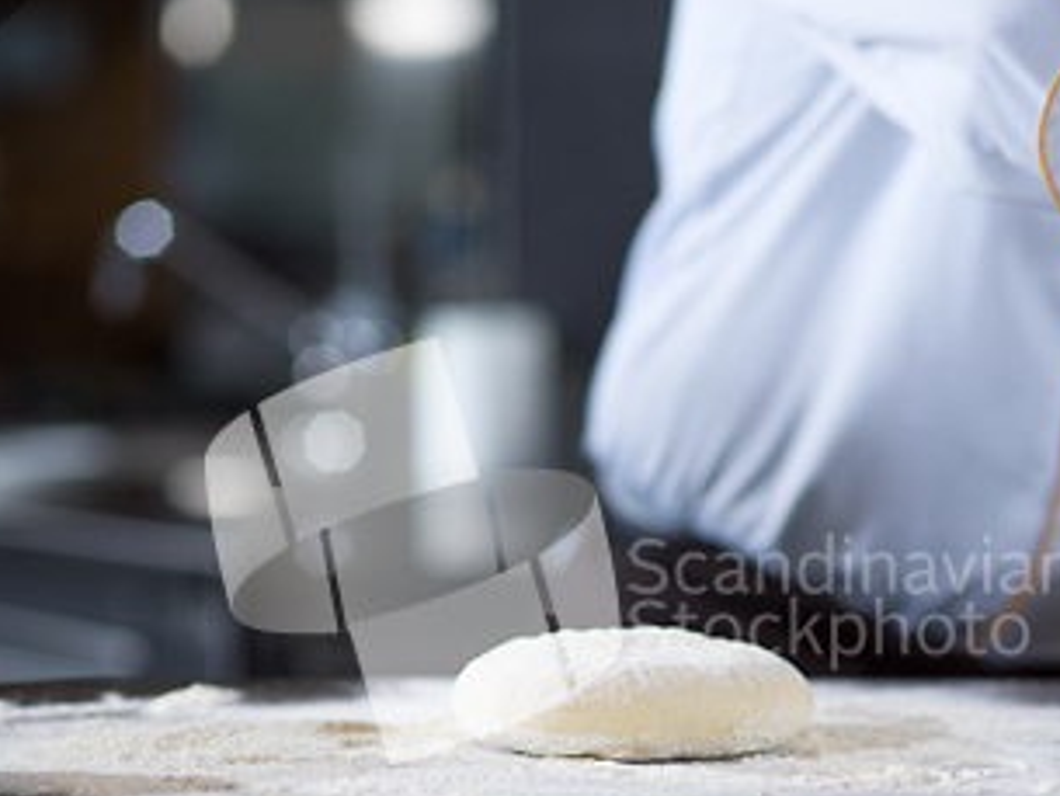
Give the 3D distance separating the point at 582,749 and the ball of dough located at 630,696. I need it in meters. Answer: 0.028 m
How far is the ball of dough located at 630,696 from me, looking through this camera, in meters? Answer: 0.886 m
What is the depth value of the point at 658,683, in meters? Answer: 0.892 m
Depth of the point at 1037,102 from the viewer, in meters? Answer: 0.948 m
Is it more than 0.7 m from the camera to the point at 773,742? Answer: yes
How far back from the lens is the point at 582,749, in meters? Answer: 0.889 m
